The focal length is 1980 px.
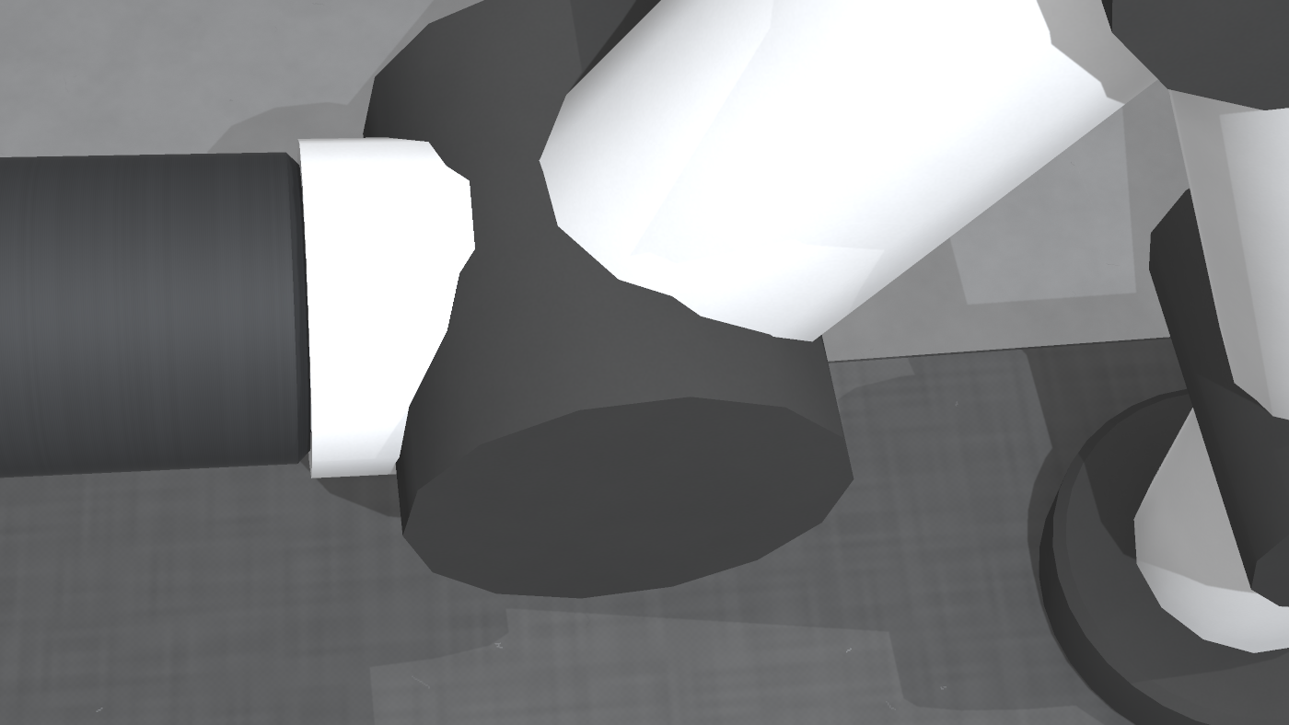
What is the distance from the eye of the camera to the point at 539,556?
1.545 feet

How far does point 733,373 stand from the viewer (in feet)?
1.377

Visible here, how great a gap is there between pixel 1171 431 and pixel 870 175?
38.7 cm

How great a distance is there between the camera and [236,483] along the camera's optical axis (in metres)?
0.762

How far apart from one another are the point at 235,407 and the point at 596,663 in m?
0.317

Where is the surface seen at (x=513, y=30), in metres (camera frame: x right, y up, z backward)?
(-0.030, 0.076, -0.457)

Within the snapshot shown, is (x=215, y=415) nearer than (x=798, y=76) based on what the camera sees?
No

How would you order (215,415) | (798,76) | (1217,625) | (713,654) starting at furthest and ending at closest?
(713,654)
(1217,625)
(215,415)
(798,76)

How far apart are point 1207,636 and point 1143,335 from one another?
40.97 inches

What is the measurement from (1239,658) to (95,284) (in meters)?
0.441

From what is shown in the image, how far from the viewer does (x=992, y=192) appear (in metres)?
0.403

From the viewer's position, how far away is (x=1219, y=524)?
2.101 feet

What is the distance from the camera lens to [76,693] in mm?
720

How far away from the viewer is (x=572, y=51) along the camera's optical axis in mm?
454

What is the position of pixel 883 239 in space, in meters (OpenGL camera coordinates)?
(0.049, 0.025, -0.405)

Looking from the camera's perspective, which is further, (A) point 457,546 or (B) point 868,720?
(B) point 868,720

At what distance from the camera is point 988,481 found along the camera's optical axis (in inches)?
30.18

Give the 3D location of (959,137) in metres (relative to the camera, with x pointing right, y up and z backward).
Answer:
(0.061, 0.043, -0.381)

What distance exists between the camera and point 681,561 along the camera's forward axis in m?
0.487

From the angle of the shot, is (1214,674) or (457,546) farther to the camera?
(1214,674)

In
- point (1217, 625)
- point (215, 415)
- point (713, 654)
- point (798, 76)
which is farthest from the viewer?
point (713, 654)

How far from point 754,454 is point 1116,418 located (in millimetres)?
341

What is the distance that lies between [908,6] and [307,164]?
149mm
